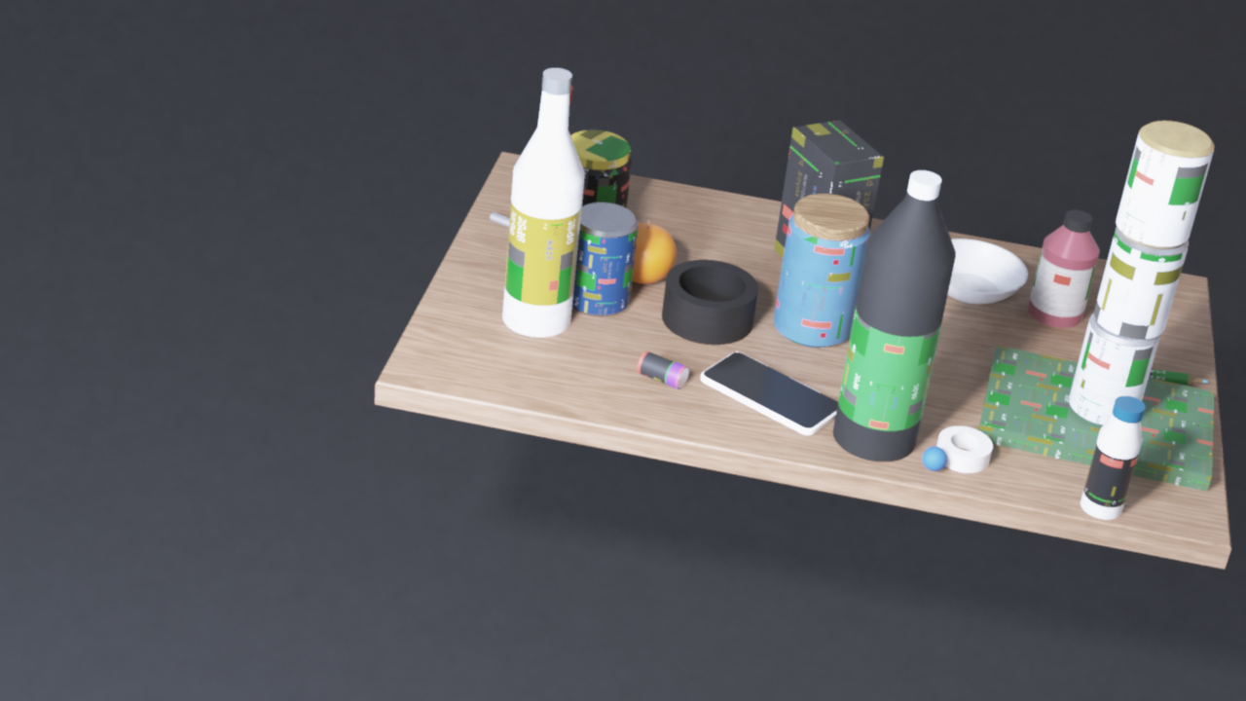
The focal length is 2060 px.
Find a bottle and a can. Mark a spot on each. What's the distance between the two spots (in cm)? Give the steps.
Bottle: pixel (896, 327), depth ≈ 204.8 cm
Can: pixel (1138, 288), depth ≈ 209.9 cm
Gap in the image plane ≈ 25.7 cm
Depth gap = 209.9 - 204.8 = 5.1 cm
Total distance = √(gap in the image plane² + depth gap²) = √(25.7² + 5.1²) = 26.2 cm
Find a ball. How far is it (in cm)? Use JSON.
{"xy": [934, 459], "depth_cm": 211.7}
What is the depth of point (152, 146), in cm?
385.1
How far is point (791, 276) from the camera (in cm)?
227.4
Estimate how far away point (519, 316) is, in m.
2.266
